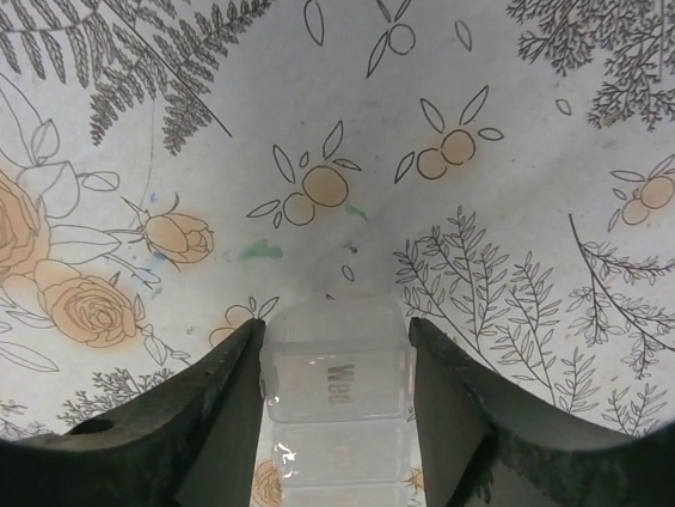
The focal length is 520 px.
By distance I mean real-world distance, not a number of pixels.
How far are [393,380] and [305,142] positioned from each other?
0.068 m

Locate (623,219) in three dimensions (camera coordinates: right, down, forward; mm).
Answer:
(84, -10, 150)

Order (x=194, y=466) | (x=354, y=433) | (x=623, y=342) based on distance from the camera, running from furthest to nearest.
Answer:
(x=623, y=342)
(x=354, y=433)
(x=194, y=466)

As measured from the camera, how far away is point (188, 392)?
0.090 metres

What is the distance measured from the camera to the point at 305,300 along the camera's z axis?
160mm

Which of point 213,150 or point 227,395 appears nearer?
point 227,395

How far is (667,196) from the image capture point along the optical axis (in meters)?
0.147

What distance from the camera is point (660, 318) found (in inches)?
6.68

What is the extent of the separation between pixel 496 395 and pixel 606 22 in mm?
95

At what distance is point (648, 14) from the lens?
0.123m

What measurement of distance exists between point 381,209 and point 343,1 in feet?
0.176

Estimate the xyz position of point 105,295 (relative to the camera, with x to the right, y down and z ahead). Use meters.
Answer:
(-0.070, 0.013, 0.156)

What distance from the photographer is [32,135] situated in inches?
5.17

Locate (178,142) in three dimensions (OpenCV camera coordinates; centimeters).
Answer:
(-4.1, -2.8, 13.4)

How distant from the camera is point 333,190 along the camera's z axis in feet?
0.466

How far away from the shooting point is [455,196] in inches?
5.69

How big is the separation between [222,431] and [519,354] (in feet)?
0.381

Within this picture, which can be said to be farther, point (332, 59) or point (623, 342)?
point (623, 342)

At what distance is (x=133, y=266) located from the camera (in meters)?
0.151

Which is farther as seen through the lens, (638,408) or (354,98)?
(638,408)

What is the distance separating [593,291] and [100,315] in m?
0.155

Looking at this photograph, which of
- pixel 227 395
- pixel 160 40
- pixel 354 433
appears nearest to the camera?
pixel 227 395

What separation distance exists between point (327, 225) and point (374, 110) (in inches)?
1.35
